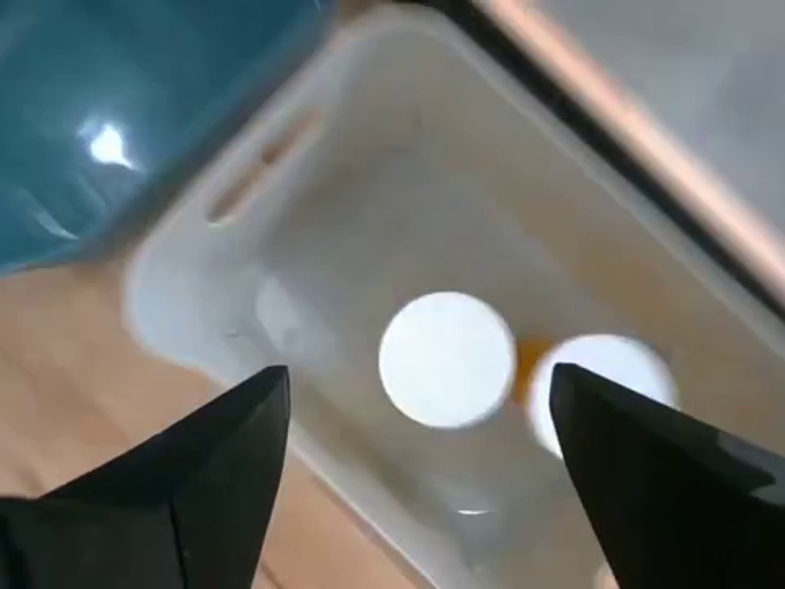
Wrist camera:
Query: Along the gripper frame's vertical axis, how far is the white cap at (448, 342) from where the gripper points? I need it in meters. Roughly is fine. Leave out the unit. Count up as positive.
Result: -0.02
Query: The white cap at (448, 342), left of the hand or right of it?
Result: right
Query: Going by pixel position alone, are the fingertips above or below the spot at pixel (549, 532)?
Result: above
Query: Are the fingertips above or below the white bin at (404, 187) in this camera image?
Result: below
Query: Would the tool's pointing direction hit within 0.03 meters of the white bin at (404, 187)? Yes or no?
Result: yes
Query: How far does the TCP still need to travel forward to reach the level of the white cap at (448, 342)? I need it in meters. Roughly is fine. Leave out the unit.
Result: 0.06
